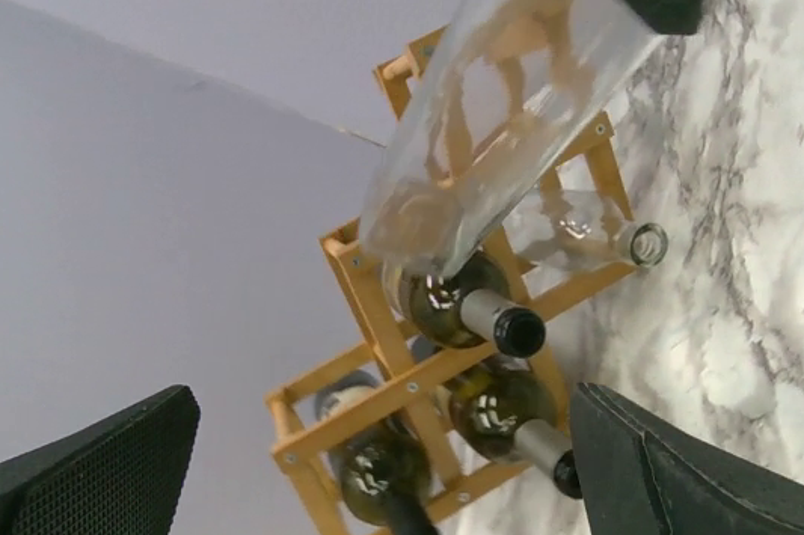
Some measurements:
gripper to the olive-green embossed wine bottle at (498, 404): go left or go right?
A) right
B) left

A)

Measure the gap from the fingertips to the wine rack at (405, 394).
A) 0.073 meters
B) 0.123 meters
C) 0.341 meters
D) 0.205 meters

C)

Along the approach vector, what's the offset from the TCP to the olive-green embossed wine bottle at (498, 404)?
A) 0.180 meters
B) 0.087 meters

A)

